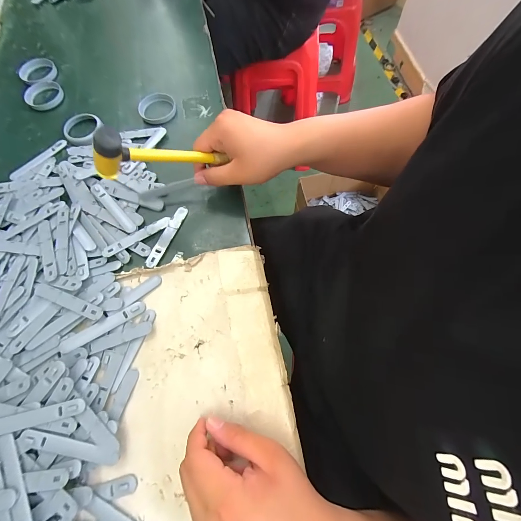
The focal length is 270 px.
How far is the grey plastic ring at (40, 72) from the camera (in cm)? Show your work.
Endpoints: (17, 74), (56, 67)
Real size ≈ 7.1 cm
Size in pixels = √((56 - 17)² + (74 - 67)²) = 40 px
Depth = focal length · real size / size in pixels = 270 · 7.1 / 40 = 47.9 cm
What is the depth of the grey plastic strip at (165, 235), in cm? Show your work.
Endpoints: (184, 207), (148, 268)
Real size ≈ 9.4 cm
Size in pixels = √((184 - 148)² + (268 - 207)²) = 71 px
Depth = focal length · real size / size in pixels = 270 · 9.4 / 71 = 35.7 cm
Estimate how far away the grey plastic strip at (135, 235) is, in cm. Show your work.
Endpoints: (102, 255), (170, 219)
Real size ≈ 10.2 cm
Size in pixels = √((170 - 102)² + (255 - 219)²) = 77 px
Depth = focal length · real size / size in pixels = 270 · 10.2 / 77 = 35.8 cm
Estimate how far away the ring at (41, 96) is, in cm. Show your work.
Endpoints: (23, 96), (64, 96)
Real size ≈ 7.0 cm
Size in pixels = 64 - 23 = 41 px
Depth = focal length · real size / size in pixels = 270 · 7.0 / 41 = 46.1 cm
